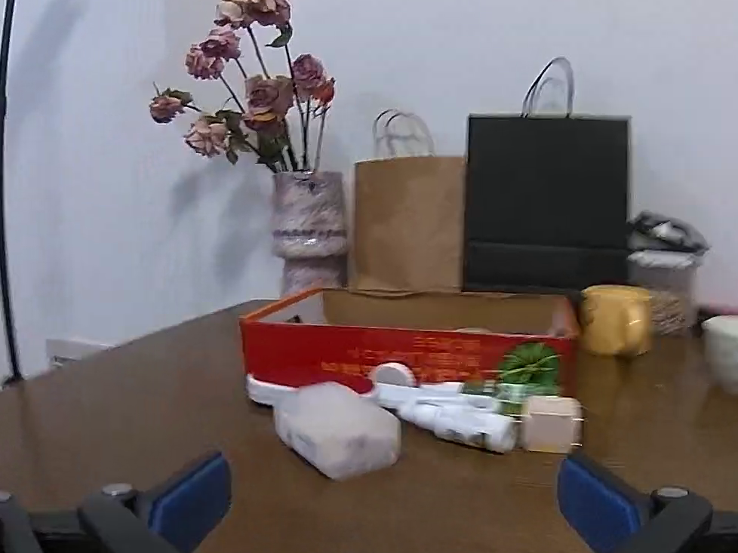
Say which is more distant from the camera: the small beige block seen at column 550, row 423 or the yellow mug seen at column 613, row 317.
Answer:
The yellow mug
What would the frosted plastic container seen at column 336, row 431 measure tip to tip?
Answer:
Approx. 9.5 cm
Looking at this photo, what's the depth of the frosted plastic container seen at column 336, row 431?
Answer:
Approx. 38.6 cm
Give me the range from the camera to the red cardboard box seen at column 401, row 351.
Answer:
Approx. 53.0 cm
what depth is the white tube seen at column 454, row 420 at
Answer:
Approx. 43.6 cm
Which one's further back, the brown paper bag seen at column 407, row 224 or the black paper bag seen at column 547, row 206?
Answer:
The brown paper bag
